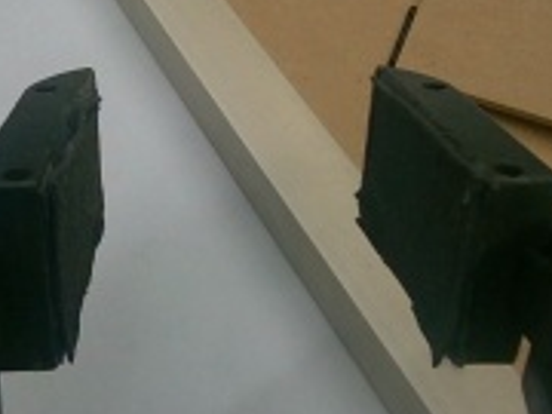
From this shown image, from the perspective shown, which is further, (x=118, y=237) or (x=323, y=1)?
(x=323, y=1)

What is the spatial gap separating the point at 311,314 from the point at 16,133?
0.342 feet

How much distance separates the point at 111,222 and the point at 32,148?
0.096 m

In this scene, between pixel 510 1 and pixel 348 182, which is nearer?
pixel 348 182

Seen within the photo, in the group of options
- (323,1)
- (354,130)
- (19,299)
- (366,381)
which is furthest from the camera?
(323,1)

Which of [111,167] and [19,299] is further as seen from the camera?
[111,167]

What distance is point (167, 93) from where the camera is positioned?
0.202 m

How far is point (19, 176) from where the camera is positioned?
77mm

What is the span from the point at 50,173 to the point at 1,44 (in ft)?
0.476

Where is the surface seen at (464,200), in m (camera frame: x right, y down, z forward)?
(0.022, -0.001, 0.084)

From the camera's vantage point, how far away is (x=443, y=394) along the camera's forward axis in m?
0.157

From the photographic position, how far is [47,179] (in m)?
0.076

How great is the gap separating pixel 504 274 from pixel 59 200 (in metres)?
0.055

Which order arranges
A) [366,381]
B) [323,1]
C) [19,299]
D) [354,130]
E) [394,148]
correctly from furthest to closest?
[323,1] → [354,130] → [366,381] → [394,148] → [19,299]

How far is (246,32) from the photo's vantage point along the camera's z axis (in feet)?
0.659

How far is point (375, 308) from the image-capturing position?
0.164m

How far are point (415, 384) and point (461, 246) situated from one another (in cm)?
8.1

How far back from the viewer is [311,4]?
21.3 cm

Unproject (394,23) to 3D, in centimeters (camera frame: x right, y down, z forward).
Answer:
(3.8, -6.0, 21.7)

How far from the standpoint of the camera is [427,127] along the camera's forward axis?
9.2 cm

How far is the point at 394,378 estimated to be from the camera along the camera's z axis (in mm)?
161

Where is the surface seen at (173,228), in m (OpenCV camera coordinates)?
(-0.028, 0.006, 0.178)
